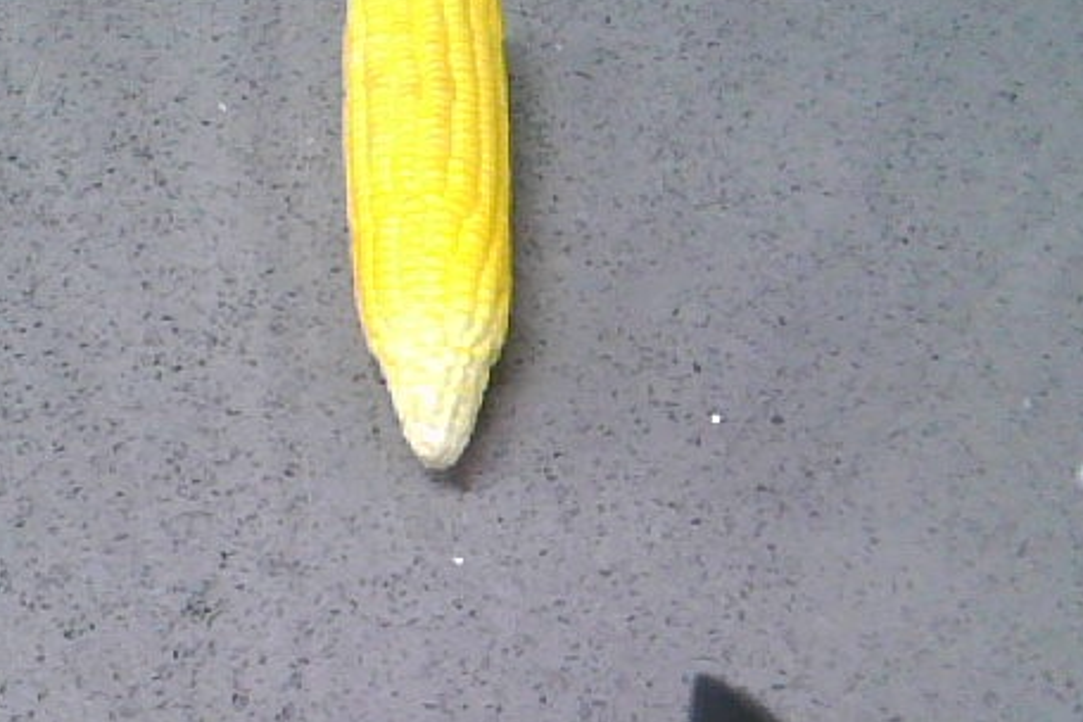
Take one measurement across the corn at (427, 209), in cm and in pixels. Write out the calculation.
Actual size: about 4.4 cm
Endpoints: (350, 209), (509, 209)
Size in the image = 509 - 350 = 159 px
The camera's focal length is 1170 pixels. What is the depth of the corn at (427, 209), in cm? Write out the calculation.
Depth = focal length * actual size / size in the image = 1170 * 4.4 / 159 = 32.4 cm
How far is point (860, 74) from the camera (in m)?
0.41
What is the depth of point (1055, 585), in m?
0.31
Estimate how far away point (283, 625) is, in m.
0.29
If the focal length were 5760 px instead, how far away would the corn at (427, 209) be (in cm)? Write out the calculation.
Depth = focal length * actual size / size in the image = 5760 * 4.4 / 159 = 159.4 cm
